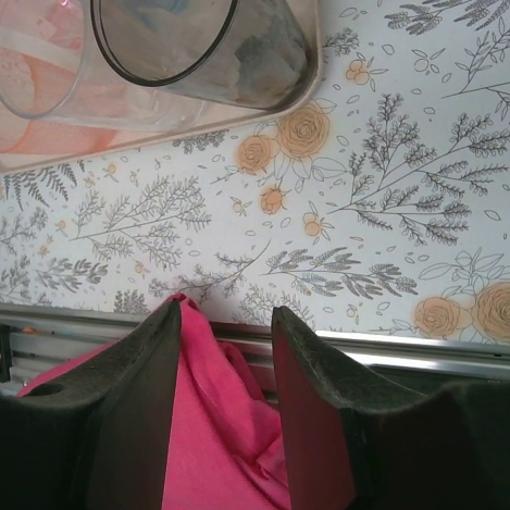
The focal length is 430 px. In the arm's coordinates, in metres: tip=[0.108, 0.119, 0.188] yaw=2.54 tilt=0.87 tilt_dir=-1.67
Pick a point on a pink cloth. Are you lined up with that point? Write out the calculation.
Pink cloth: at (226, 467)
Where the gripper would land if lowered straight down: (352, 256)
Offset right in the picture ~ -0.071 m
Offset up in the picture ~ -0.153 m
Picture right, in the arm's axes = (cos(yaw), sin(yaw)) = (cos(2.54), sin(2.54)) = (-0.824, 0.566)
Picture up, in the arm's axes = (-sin(yaw), cos(yaw)) = (-0.566, -0.824)
Move = offset right * picture right + offset up * picture up = -0.071 * (-0.824, 0.566) + (-0.153) * (-0.566, -0.824) = (0.145, 0.086) m
Target = tip + move = (0.108, 0.119) + (0.145, 0.086) = (0.253, 0.205) m
Length of the move = sqrt(0.145**2 + 0.086**2) = 0.169 m
Lined up (within 0.02 m)? 0.169 >= 0.02, so no
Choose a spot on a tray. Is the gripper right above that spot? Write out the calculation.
Tray: at (220, 116)
Where the gripper would land if lowered straight down: (352, 256)
Offset right in the picture ~ -0.107 m
Offset up in the picture ~ 0.105 m
Picture right, in the arm's axes = (cos(yaw), sin(yaw)) = (cos(2.54), sin(2.54)) = (-0.824, 0.566)
Picture up, in the arm's axes = (-sin(yaw), cos(yaw)) = (-0.566, -0.824)
Move = offset right * picture right + offset up * picture up = -0.107 * (-0.824, 0.566) + 0.105 * (-0.566, -0.824) = (0.029, -0.147) m
Target = tip + move = (0.108, 0.119) + (0.029, -0.147) = (0.137, -0.028) m
Length of the move = sqrt(0.029**2 + (-0.147)**2) = 0.150 m
Lined up (within 0.02 m)? 0.150 >= 0.02, so no
